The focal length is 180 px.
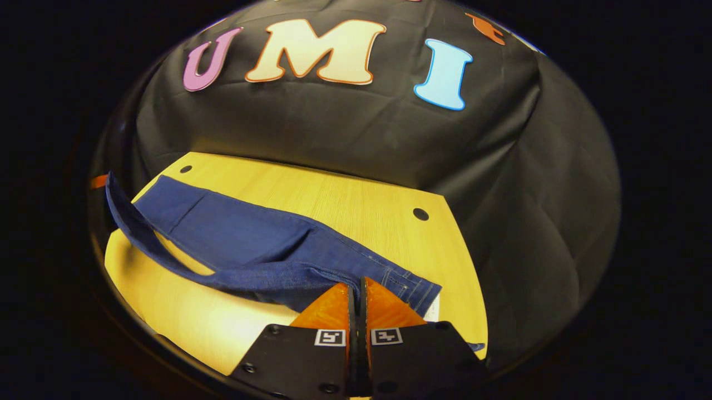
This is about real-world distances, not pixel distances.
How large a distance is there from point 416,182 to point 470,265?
0.406 meters

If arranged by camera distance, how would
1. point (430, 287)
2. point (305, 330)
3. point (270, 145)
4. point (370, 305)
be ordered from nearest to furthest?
point (305, 330)
point (370, 305)
point (430, 287)
point (270, 145)

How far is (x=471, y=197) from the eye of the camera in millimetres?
733

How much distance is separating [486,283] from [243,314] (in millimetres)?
936

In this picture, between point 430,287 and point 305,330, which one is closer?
point 305,330

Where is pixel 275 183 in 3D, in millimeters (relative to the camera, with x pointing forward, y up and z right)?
(519, 76, -246)

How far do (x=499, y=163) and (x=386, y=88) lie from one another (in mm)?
614

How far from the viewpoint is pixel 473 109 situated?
42.8 centimetres

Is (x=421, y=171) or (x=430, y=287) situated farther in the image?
(x=421, y=171)

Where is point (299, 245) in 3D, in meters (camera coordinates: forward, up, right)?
(0.332, -0.091, -0.108)

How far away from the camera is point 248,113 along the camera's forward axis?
445 millimetres

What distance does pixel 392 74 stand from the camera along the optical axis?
0.375 metres

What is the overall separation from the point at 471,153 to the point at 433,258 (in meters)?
0.495

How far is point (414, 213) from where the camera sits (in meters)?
0.519

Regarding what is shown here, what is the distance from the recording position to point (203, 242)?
26.5cm

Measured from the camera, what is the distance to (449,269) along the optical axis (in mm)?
369

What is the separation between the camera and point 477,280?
34.4cm

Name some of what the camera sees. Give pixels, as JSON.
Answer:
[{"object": "lifted leg", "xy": [146, 239]}]
